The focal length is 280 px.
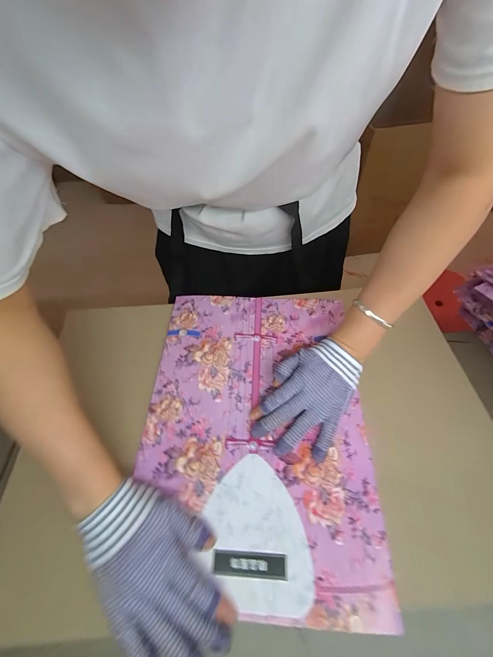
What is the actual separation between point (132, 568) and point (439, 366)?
465 millimetres

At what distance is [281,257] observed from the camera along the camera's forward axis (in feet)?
1.593

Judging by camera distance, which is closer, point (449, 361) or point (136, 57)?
point (136, 57)

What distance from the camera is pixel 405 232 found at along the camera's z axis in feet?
0.972

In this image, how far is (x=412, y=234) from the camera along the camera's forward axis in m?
0.292

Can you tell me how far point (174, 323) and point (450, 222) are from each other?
0.372m

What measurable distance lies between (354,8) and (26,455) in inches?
20.28

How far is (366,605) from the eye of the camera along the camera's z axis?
0.256 m

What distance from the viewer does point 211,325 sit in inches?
17.24

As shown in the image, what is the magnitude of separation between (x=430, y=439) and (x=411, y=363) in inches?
4.71

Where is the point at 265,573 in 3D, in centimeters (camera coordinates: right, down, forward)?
(1.9, 24.3, 27.4)

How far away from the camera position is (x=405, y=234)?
0.974 feet

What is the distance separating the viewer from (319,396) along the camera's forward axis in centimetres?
34.6

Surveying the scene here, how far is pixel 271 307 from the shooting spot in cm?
45.9

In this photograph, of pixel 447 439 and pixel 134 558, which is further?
pixel 447 439

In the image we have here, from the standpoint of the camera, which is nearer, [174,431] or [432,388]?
[174,431]

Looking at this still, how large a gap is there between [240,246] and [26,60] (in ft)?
1.069

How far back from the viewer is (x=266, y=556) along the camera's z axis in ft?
0.923

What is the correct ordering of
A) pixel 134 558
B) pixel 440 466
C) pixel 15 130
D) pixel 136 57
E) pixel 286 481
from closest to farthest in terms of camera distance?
pixel 136 57, pixel 15 130, pixel 134 558, pixel 286 481, pixel 440 466

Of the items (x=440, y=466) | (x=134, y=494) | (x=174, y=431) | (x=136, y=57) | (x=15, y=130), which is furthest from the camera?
(x=440, y=466)

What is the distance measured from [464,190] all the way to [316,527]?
14.28 inches

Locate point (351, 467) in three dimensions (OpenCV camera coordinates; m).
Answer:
(0.124, 0.164, 0.325)

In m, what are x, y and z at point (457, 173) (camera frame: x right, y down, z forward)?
(0.191, -0.140, 0.249)
